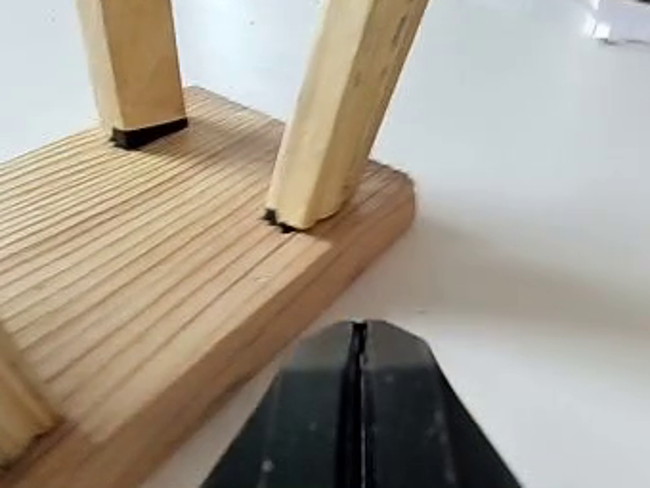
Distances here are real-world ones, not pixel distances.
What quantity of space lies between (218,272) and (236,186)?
53 mm

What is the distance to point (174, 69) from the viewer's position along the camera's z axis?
0.260m

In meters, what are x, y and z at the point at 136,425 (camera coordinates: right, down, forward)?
(-0.048, 0.047, 0.149)

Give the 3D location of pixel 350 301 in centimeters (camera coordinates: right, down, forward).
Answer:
(1.0, 2.2, 21.6)

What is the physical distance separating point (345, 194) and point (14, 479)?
13.3 centimetres

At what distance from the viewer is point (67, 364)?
0.529 feet

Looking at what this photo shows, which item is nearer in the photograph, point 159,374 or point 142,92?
point 159,374

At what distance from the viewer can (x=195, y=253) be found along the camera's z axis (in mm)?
201

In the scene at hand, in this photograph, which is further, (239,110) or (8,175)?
(239,110)

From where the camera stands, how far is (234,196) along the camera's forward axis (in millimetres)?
230

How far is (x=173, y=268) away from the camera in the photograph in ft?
0.636

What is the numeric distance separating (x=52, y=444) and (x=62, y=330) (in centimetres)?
4.0

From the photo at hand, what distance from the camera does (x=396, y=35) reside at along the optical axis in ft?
0.588

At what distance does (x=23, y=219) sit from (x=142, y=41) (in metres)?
0.084

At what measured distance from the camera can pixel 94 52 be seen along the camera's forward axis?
244 millimetres

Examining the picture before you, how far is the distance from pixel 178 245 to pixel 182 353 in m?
0.049

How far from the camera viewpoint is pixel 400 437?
0.064 m

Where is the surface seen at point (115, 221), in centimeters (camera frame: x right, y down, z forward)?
(-7.3, -0.7, 21.4)

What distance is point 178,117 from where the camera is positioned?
270mm

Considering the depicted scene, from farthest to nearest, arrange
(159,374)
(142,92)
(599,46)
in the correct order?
(599,46) > (142,92) > (159,374)

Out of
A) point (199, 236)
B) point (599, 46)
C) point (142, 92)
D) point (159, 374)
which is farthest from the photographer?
point (599, 46)

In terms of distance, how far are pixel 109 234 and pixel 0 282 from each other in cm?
3.6
